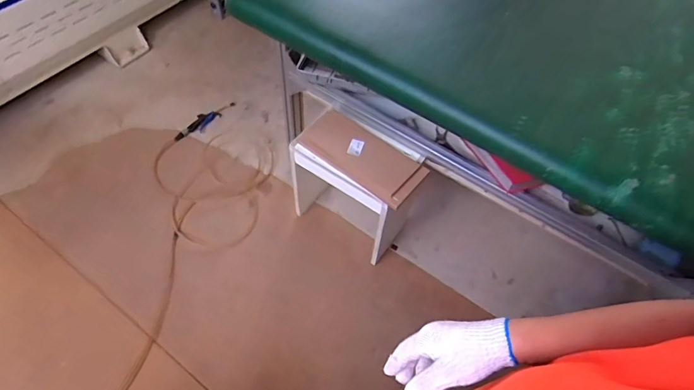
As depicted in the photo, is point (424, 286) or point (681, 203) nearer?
point (681, 203)

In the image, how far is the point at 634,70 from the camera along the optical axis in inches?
36.91

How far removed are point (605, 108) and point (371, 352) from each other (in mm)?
1042

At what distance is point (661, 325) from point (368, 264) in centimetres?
124.9

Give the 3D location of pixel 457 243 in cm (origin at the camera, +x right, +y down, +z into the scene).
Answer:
(43.0, 18.9, 165.8)

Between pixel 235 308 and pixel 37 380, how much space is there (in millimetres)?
697

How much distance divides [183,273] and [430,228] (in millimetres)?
967

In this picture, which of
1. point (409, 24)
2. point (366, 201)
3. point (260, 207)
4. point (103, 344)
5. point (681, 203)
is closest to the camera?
point (681, 203)

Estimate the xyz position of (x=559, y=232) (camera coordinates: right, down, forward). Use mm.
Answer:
(623, 110, 1242)

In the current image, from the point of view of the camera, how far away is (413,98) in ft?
3.034

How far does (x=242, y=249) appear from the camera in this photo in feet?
5.590

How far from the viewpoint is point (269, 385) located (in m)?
1.417

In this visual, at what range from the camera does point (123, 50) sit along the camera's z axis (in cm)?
227.3

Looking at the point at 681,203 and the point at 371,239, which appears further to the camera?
the point at 371,239

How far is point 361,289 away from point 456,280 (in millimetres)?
369

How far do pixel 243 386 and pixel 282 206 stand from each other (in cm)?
71.2

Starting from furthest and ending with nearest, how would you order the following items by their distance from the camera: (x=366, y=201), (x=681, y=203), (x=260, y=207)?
(x=260, y=207), (x=366, y=201), (x=681, y=203)

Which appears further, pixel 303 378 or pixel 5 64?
pixel 5 64

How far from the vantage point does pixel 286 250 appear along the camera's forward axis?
1702mm

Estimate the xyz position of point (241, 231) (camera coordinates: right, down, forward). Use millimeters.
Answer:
(-431, 148, 1731)

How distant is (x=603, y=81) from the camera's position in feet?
2.981

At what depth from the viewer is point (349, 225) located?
175.6 cm

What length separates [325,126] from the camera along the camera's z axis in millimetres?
1423
